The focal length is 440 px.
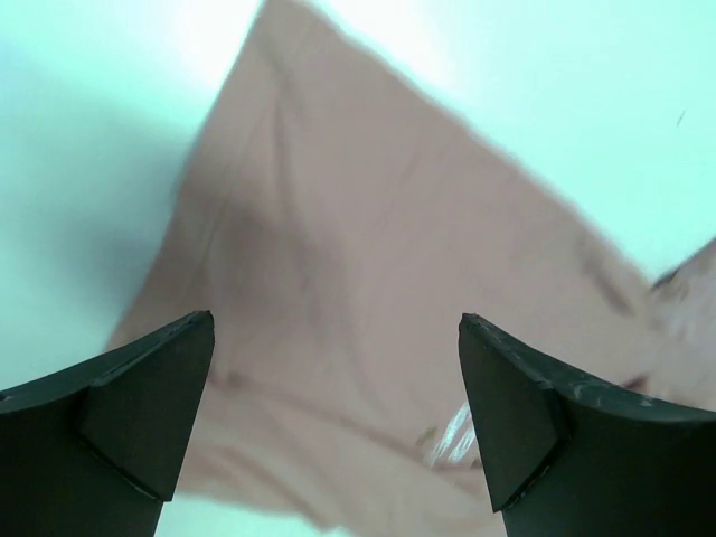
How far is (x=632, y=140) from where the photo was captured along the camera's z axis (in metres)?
0.324

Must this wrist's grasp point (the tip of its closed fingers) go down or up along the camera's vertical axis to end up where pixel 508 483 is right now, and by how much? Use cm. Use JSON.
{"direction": "down", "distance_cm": 3.2}

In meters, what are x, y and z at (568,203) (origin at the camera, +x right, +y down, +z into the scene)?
(0.165, -0.052, 0.328)

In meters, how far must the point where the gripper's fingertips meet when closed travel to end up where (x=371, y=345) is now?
0.182

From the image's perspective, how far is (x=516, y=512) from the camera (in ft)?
0.318

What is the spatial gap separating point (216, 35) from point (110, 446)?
216mm

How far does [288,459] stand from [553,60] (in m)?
0.344

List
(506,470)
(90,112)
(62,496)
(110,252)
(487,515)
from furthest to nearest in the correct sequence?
(487,515) > (110,252) > (90,112) > (506,470) > (62,496)

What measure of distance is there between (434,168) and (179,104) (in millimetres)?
159

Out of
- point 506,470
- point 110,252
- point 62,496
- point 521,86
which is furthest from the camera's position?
point 521,86

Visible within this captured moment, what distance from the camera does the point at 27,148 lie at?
0.226 meters

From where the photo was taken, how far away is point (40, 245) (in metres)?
0.245

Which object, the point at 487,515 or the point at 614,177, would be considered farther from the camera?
the point at 487,515

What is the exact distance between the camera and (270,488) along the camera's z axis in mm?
351

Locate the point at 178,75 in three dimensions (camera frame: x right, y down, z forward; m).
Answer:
(-0.091, -0.105, 0.232)

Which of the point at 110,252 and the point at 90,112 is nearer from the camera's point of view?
the point at 90,112

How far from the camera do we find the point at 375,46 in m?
0.253

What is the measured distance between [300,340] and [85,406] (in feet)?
0.758

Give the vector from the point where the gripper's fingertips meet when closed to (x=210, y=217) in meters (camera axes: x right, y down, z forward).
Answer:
(-0.078, -0.050, 0.114)

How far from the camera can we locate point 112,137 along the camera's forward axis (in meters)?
0.235

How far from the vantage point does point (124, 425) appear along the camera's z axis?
0.307 ft

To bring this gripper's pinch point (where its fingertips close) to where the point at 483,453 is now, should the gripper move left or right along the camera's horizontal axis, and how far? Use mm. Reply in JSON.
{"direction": "right", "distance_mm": 42}

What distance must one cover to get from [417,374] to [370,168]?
0.167 meters

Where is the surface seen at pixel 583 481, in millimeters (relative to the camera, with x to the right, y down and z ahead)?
(37, 33, 69)

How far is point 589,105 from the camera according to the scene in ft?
0.997

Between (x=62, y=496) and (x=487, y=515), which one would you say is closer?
(x=62, y=496)

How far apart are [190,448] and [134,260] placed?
147mm
